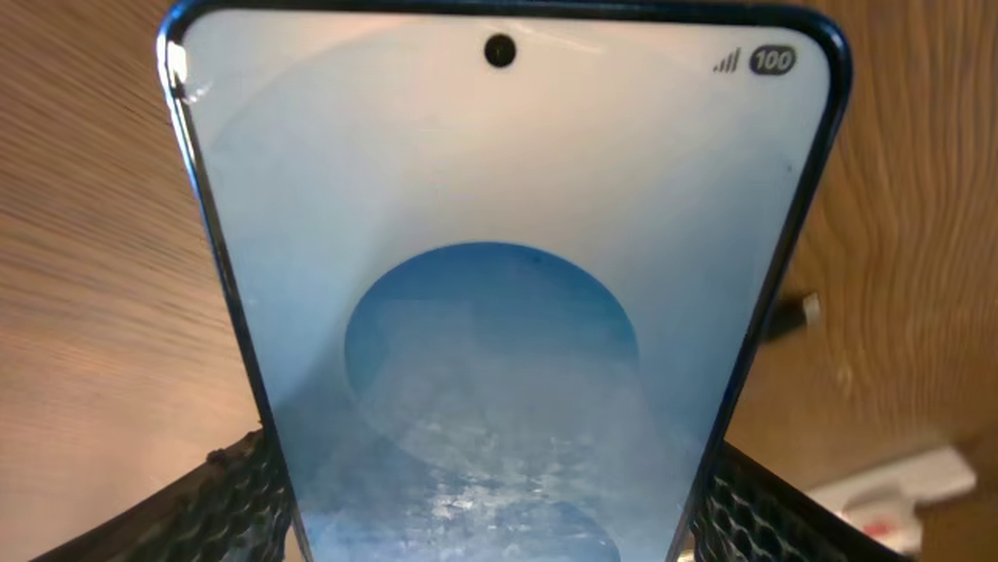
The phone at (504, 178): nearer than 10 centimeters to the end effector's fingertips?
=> yes
